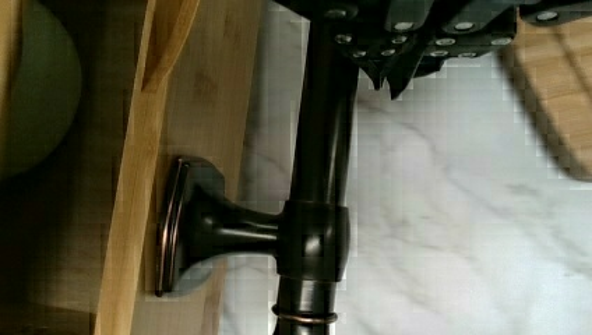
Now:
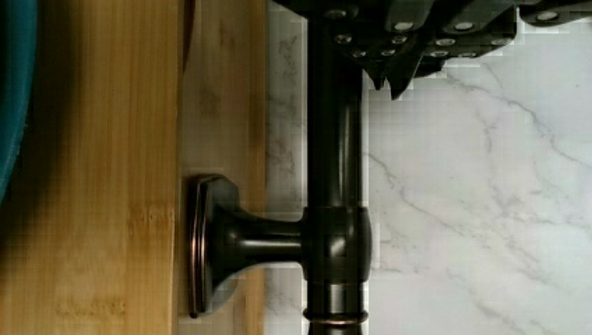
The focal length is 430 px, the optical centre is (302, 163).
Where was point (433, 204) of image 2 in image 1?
hidden
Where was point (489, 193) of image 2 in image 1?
[378, 212]
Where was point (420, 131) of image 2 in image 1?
hidden
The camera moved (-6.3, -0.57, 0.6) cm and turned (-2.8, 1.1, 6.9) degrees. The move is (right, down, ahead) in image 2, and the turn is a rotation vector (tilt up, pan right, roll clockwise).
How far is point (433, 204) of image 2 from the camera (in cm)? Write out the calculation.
Match in image 1: hidden, so can't triangulate
Estimated depth ≈ 24.4 cm
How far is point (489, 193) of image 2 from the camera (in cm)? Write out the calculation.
Match in image 1: (378, 212)
Lens distortion: small
Corrected for the turn = (378, 212) rotated by (2.8, -1.1, -6.9) degrees = (373, 182)
Disparity in x = 373 - 489 = -116 px
Pixels from centre = 373 - 302 = 71 px
Depth = (focal length · move right - pixels from centre · move ahead) / disparity = (430 · (-6.3) - 71 · 0.6) / (-116) = (-2709 - 42.6) / (-116) = -2751.6 / (-116) = 23.7 cm
